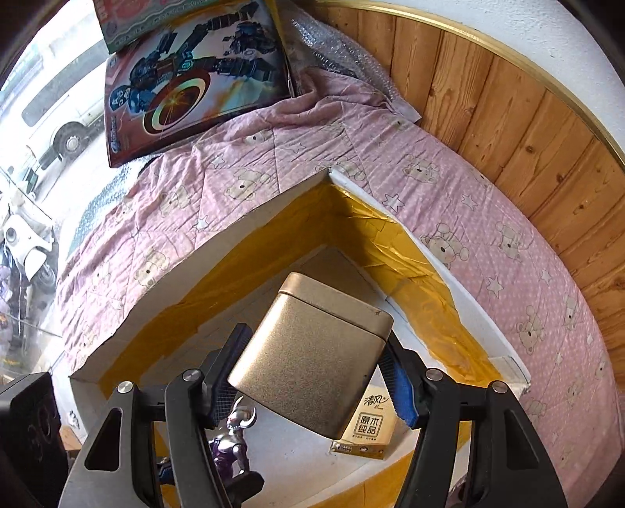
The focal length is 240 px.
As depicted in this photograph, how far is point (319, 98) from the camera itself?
38.5 cm

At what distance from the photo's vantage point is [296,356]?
0.077 metres

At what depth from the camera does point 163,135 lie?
0.361m

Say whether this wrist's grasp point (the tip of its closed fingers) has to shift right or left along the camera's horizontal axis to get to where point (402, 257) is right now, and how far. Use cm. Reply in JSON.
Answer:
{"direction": "right", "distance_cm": 6.4}

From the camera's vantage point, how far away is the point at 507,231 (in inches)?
10.79

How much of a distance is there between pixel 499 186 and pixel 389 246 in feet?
1.079

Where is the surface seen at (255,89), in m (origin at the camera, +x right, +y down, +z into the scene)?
(-0.105, -0.325, 0.349)

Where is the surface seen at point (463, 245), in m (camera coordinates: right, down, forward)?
(0.198, -0.025, 0.270)

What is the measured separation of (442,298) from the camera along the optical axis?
5.99 inches

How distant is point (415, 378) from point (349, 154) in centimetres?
33.3

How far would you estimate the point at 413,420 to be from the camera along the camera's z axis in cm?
6.1

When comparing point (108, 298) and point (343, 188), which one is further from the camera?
point (108, 298)

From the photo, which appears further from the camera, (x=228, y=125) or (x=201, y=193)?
(x=228, y=125)

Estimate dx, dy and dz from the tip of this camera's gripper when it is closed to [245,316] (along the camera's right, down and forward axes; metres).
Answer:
(-0.072, 0.019, 0.119)

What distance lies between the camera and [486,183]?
1.017 ft

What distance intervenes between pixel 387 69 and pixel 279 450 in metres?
0.611

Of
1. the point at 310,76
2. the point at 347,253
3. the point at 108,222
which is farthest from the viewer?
the point at 310,76

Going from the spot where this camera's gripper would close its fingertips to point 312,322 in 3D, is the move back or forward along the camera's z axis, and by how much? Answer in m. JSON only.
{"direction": "back", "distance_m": 0.046}

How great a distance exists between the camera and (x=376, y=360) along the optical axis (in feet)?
0.258

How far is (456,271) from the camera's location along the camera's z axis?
0.843 feet

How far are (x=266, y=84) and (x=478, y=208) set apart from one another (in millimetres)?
420

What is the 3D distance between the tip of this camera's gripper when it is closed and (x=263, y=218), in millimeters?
90

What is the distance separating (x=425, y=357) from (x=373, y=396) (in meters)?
0.076

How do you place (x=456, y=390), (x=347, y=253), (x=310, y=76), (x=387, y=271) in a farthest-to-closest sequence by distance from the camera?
(x=310, y=76) > (x=347, y=253) > (x=387, y=271) > (x=456, y=390)

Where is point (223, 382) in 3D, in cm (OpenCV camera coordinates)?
(-3.2, 4.2, 7.5)

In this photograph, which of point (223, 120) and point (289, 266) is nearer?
point (289, 266)

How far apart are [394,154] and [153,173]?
1.377 ft
